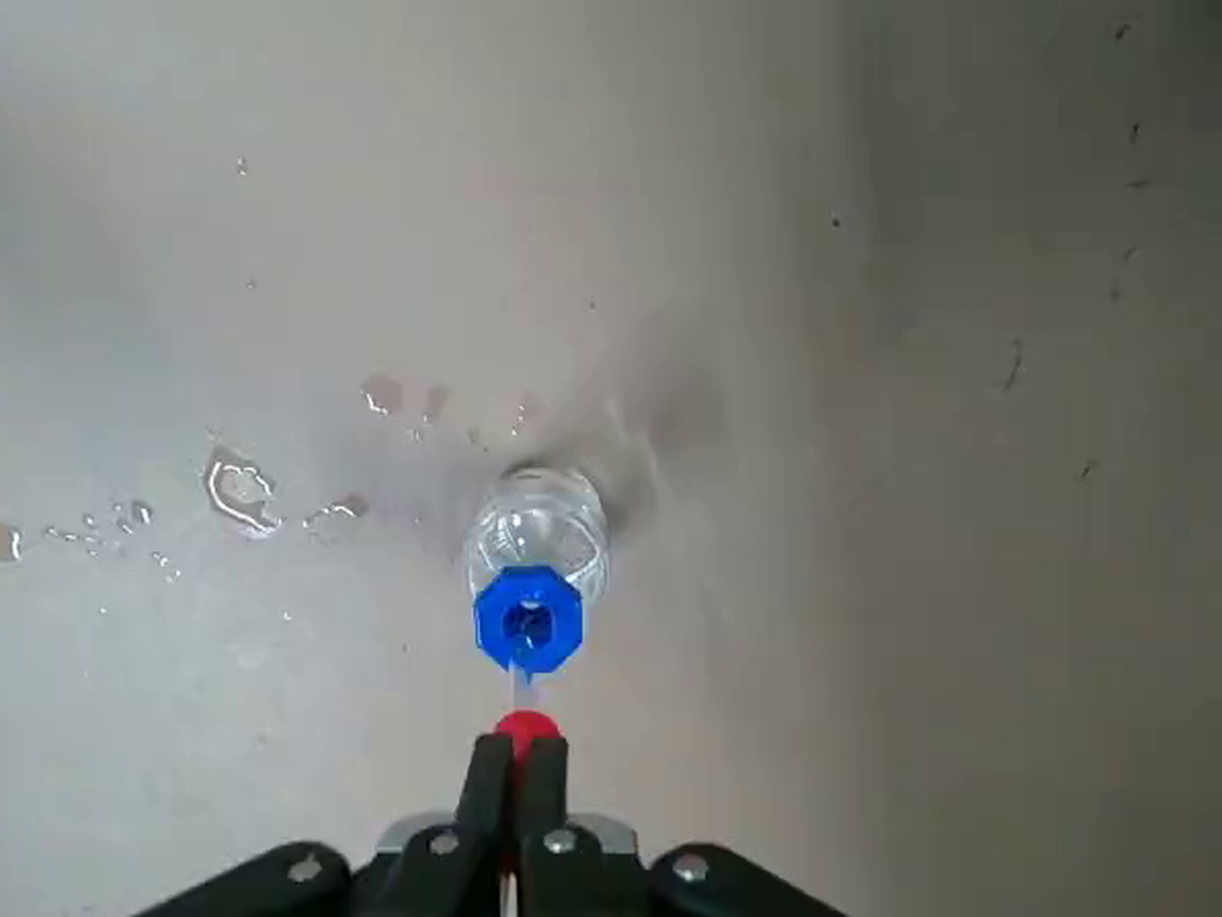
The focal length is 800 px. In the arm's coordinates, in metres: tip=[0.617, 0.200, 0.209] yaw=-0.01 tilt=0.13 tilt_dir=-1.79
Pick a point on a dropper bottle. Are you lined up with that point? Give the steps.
Dropper bottle: pixel (542, 538)
Where the gripper would land: (551, 591)
Offset right in the picture ~ -0.005 m
Offset up in the picture ~ 0.007 m
Picture right, in the arm's axes = (cos(yaw), sin(yaw)) = (cos(-0.01), sin(-0.01)) = (1.000, -0.010)
Picture up, in the arm's axes = (-sin(yaw), cos(yaw)) = (0.010, 1.000)
Move = offset right * picture right + offset up * picture up = -0.005 * (1.000, -0.010) + 0.007 * (0.010, 1.000) = (-0.005, 0.007) m
Goal = tip + move = (0.617, 0.200) + (-0.005, 0.007) = (0.612, 0.207) m
Distance to move = sqrt((-0.005)**2 + 0.007**2) = 0.009 m
Lined up (within 0.02 m)? 0.009 < 0.02, so yes
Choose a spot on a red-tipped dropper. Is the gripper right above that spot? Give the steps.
Red-tipped dropper: pixel (530, 727)
Where the gripper would land: (551, 591)
Offset right in the picture ~ 0.002 m
Offset up in the picture ~ 0.011 m (measured in the arm's xy plane; from this camera angle, the point appears below the landing spot)
Picture right, in the arm's axes = (cos(yaw), sin(yaw)) = (cos(-0.01), sin(-0.01)) = (1.000, -0.010)
Picture up, in the arm's axes = (-sin(yaw), cos(yaw)) = (0.010, 1.000)
Move = offset right * picture right + offset up * picture up = 0.002 * (1.000, -0.010) + 0.011 * (0.010, 1.000) = (0.002, 0.011) m
Goal = tip + move = (0.617, 0.200) + (0.002, 0.011) = (0.619, 0.211) m
Distance to move = sqrt(0.002**2 + 0.011**2) = 0.011 m
Lined up (within 0.02 m)? 0.011 < 0.02, so yes
